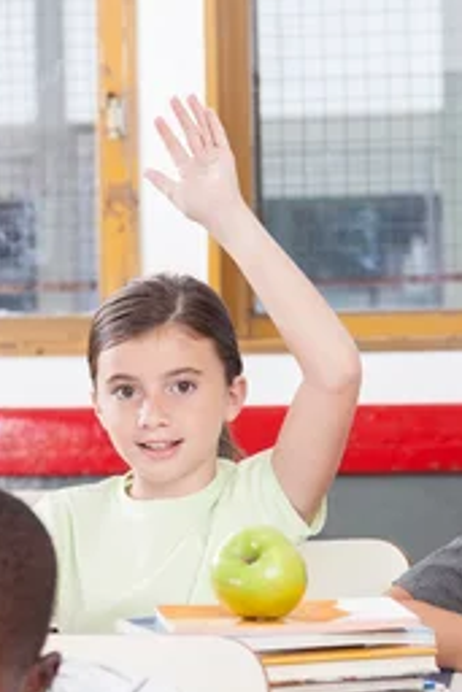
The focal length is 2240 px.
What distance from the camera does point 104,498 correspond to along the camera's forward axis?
3.00 metres

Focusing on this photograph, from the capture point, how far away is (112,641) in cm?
211

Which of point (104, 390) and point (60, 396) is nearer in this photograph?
point (104, 390)

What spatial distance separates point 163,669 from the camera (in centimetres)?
207

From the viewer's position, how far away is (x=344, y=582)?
115 inches

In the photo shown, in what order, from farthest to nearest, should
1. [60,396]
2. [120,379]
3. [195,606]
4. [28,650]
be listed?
[60,396]
[120,379]
[195,606]
[28,650]

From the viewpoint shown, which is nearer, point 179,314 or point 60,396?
point 179,314

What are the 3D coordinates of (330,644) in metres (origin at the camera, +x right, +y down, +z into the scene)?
(0.11, 0.32, 2.39)

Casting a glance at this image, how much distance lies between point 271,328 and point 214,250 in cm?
22

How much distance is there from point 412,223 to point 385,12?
44 cm

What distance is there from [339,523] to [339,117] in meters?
0.84

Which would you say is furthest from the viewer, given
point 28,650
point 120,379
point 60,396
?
point 60,396

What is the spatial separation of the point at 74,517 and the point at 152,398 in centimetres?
19

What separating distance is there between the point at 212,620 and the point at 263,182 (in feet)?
7.61

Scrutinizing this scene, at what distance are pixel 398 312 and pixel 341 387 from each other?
161 cm

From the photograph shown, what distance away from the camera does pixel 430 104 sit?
15.2 ft

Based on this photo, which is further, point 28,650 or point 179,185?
point 179,185

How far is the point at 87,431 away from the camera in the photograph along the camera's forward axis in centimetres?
457

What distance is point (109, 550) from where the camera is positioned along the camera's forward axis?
2913 millimetres

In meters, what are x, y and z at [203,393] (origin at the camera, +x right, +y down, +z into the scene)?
(-0.04, 0.06, 3.00)

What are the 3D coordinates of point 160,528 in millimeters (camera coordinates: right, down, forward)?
(-92, 239, 2928)

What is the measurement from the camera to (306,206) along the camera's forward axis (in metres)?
4.67

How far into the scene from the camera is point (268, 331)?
4646 millimetres
